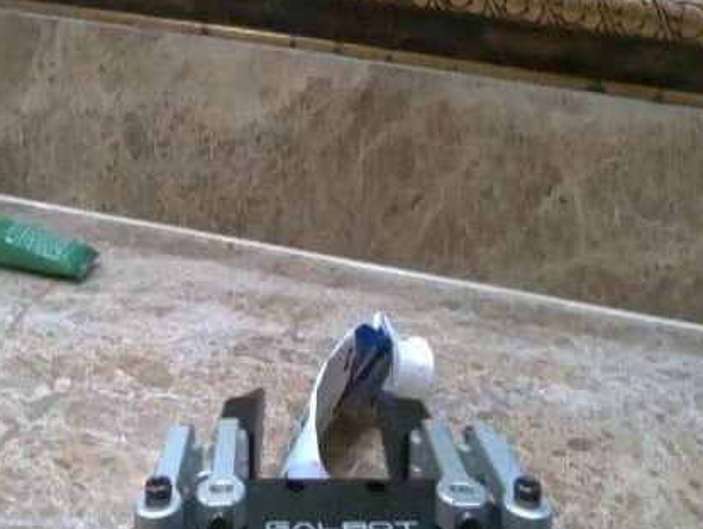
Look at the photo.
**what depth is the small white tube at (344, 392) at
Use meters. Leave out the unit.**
0.277

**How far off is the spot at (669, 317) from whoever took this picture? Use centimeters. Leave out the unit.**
45.0

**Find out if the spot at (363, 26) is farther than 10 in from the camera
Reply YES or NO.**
YES

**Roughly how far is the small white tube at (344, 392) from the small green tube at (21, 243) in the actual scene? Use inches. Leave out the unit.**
9.2

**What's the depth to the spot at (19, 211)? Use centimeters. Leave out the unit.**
44.4

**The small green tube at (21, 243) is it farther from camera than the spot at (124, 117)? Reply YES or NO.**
NO

